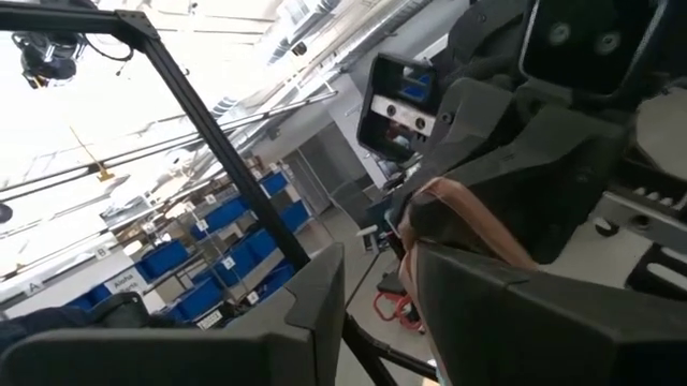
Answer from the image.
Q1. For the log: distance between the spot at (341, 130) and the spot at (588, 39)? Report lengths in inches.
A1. 216.5 inches

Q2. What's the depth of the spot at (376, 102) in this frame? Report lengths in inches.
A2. 8.2 inches

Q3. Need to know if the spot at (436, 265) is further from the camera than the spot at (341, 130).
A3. no

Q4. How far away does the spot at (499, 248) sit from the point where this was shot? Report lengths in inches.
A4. 4.6 inches

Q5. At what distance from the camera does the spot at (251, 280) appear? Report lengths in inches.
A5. 149.4 inches

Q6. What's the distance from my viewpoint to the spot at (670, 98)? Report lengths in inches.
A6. 132.1 inches

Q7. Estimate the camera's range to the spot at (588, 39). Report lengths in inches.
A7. 5.9 inches

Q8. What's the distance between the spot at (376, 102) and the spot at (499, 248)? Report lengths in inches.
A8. 4.9 inches

